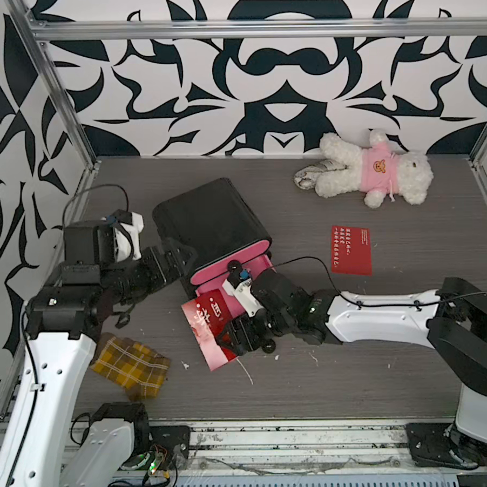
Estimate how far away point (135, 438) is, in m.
0.658
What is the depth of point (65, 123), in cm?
112.7
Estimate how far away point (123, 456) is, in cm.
61.9
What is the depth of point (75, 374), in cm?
46.3
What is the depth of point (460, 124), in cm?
118.7
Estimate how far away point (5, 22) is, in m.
0.890
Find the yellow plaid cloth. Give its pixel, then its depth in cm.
(144, 370), 83.0 cm
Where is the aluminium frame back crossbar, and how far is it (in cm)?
(38, 27), 93.0 cm
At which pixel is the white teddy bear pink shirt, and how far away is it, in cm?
(383, 170), 109.3 cm
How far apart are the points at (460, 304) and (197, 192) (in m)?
0.573
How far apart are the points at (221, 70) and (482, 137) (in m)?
0.782
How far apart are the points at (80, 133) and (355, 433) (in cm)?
102.7
